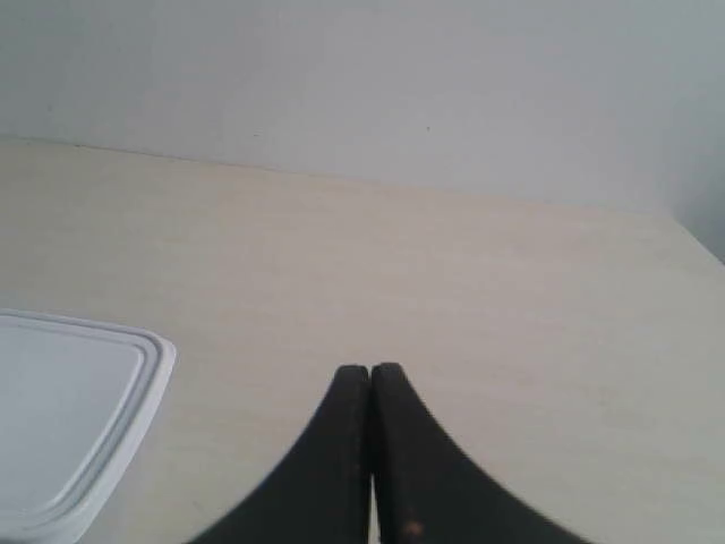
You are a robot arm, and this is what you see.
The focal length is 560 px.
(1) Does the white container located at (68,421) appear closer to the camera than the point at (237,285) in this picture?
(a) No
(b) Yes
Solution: b
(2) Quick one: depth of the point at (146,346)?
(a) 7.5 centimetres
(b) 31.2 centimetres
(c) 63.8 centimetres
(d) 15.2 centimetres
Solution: b
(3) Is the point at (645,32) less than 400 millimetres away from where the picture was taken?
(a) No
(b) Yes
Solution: a
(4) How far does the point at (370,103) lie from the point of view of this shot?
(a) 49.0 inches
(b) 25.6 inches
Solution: b
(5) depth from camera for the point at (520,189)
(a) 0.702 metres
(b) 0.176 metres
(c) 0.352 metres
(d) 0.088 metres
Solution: a
